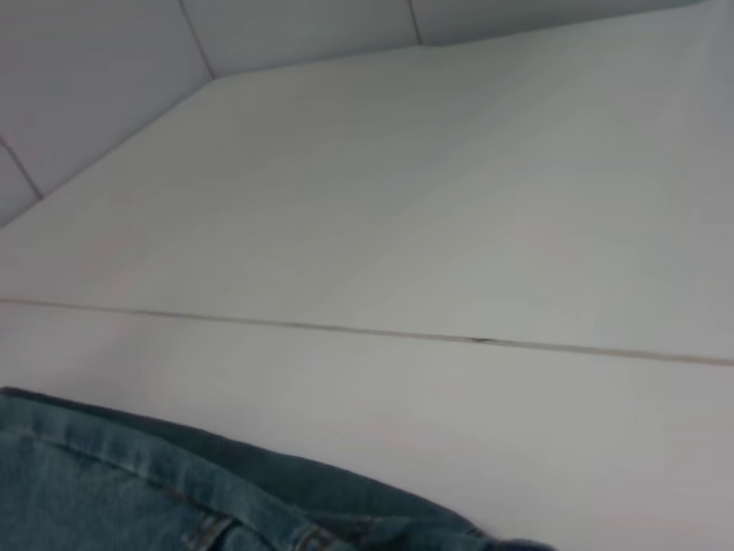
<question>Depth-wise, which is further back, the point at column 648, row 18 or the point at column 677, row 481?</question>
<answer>the point at column 648, row 18</answer>
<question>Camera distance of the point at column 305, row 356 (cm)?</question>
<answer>~47.0 cm</answer>
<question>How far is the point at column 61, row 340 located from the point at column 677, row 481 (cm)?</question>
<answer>~49.0 cm</answer>
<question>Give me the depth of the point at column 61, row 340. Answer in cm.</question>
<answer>~59.3 cm</answer>
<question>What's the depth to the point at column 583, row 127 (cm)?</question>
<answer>~62.1 cm</answer>
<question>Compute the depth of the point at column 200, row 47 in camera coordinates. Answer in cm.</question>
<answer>~110.4 cm</answer>
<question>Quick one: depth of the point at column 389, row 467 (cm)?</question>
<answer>~36.7 cm</answer>
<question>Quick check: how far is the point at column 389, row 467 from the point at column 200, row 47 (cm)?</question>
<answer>~91.5 cm</answer>
